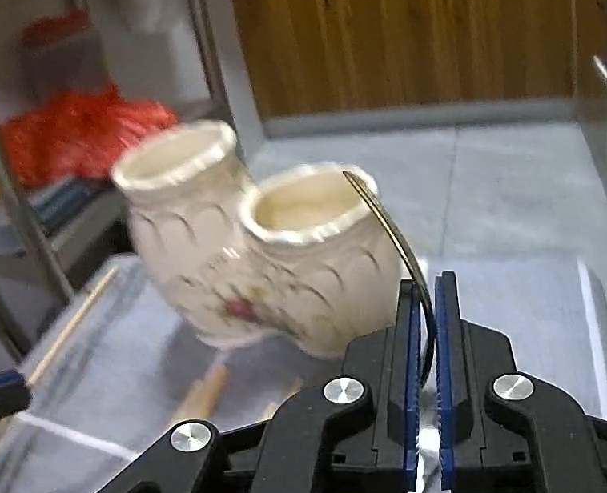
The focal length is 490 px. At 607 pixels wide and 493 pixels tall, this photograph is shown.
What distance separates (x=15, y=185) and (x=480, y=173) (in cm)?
126.1

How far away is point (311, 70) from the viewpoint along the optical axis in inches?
68.42

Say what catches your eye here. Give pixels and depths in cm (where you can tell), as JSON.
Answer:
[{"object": "gold fork", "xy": [385, 216]}, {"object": "vase", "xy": [269, 260], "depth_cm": 27.7}]

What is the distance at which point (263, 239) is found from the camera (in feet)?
0.876

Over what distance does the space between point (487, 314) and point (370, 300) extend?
0.279ft

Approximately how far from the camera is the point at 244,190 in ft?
0.997

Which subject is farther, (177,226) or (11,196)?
(11,196)

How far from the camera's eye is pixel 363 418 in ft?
0.269

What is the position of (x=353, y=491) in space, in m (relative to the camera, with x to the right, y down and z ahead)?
(0.006, 0.042, 0.077)

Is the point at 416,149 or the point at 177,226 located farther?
the point at 416,149

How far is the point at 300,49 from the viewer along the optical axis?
1699 mm

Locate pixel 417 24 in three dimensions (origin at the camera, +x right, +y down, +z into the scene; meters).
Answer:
(0.362, -0.744, 1.503)

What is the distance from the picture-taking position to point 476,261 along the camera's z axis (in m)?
0.347

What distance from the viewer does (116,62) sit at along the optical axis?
3.810 feet

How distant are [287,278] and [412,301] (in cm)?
16.3

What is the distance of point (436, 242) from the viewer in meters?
1.209

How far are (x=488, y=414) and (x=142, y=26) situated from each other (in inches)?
51.19

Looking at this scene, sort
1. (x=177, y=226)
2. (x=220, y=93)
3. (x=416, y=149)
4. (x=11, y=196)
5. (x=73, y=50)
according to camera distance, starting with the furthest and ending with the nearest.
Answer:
(x=416, y=149), (x=220, y=93), (x=73, y=50), (x=11, y=196), (x=177, y=226)
